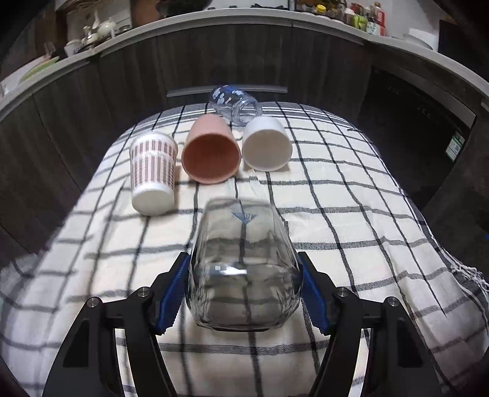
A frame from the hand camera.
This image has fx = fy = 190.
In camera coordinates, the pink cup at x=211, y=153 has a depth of 24.4 centimeters.
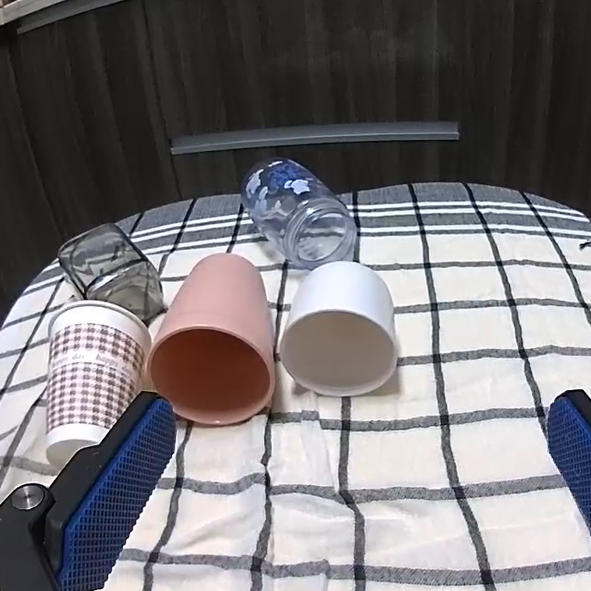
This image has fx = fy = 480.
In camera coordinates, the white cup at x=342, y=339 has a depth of 26.5 centimeters.
